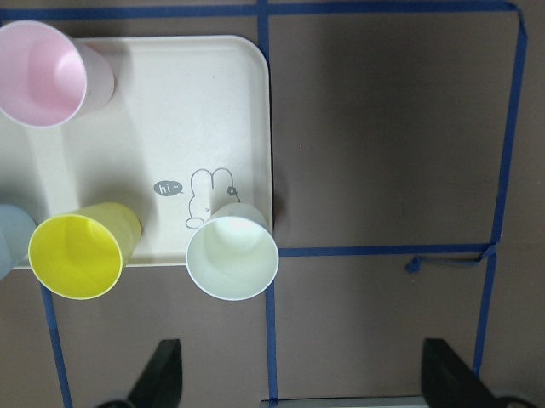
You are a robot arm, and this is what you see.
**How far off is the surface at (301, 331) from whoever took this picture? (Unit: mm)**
It's about 445 mm away.

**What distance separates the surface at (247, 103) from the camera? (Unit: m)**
Maybe 0.375 m.

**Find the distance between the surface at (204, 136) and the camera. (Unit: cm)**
It's about 38.3 cm away.

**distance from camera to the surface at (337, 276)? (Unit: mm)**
Approximately 428 mm.

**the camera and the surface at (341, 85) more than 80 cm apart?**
nope

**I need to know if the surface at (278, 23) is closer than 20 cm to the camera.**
nope

